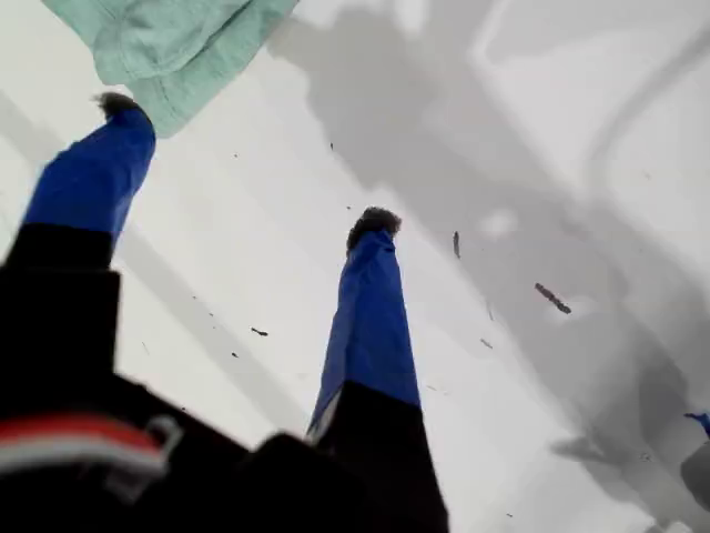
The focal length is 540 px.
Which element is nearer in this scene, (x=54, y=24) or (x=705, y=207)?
(x=705, y=207)

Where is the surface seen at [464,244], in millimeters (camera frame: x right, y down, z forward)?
(42, -8, 202)

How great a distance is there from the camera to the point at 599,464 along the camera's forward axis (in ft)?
0.733

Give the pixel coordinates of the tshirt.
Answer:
[166,44]

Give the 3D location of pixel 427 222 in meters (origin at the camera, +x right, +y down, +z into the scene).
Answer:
(0.029, -0.017, 0.205)

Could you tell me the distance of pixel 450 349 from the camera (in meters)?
0.230

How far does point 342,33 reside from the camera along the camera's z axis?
7.49 inches

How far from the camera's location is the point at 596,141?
0.537 ft

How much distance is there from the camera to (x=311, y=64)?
0.203m

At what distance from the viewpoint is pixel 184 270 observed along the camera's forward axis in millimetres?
308

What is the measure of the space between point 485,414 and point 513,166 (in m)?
0.115

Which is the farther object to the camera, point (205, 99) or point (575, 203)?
point (205, 99)

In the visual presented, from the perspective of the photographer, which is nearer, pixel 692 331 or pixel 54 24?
pixel 692 331

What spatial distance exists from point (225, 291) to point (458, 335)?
5.36 inches

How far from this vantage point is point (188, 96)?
23.9 cm

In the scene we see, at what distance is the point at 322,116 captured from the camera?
211 mm

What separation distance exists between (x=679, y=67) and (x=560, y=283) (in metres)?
0.076

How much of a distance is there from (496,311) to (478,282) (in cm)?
1.4
